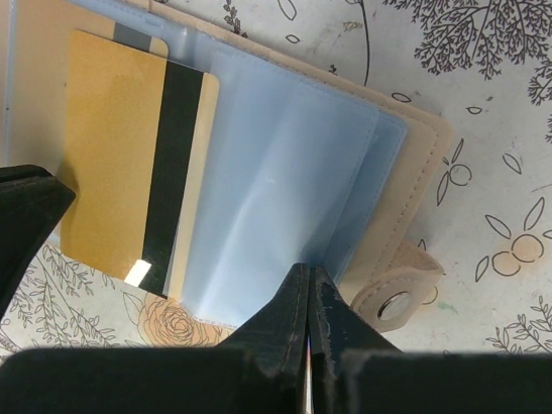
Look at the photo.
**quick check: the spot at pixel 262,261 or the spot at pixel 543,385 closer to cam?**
the spot at pixel 543,385

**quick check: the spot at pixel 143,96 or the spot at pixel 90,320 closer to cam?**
the spot at pixel 143,96

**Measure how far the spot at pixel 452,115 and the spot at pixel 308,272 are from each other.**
6.3 centimetres

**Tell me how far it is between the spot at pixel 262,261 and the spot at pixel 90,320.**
9.8 centimetres

